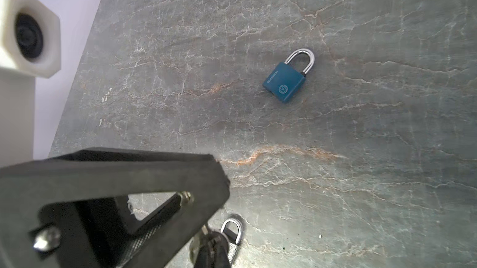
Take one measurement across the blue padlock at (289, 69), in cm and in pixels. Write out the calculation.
True size ≈ 3.7 cm
Edges: (280, 62), (304, 82)
Size in pixels = sqrt((304 - 280)^2 + (82 - 62)^2) = 31 px
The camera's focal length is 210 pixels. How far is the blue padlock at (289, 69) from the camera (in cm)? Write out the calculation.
Distance = focal length * true size / size in pixels = 210 * 3.7 / 31 = 25.1 cm
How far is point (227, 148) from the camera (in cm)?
28.7
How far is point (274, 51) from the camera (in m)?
0.278
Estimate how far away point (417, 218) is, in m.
0.185
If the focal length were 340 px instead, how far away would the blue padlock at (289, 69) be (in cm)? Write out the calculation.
Distance = focal length * true size / size in pixels = 340 * 3.7 / 31 = 40.6 cm
